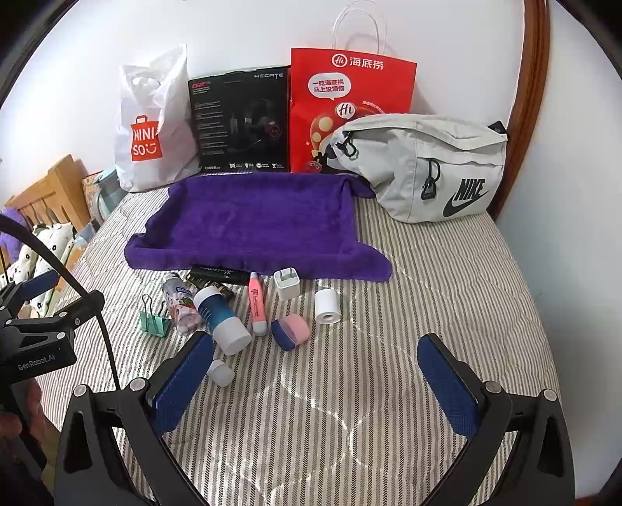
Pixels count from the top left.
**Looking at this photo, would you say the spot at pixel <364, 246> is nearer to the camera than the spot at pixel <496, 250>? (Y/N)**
Y

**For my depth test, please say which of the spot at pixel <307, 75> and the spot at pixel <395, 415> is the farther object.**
the spot at pixel <307, 75>

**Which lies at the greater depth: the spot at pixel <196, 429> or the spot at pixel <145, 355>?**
the spot at pixel <145, 355>

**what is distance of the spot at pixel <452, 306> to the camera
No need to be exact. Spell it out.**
eleven inches

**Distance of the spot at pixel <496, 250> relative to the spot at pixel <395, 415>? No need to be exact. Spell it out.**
fourteen inches

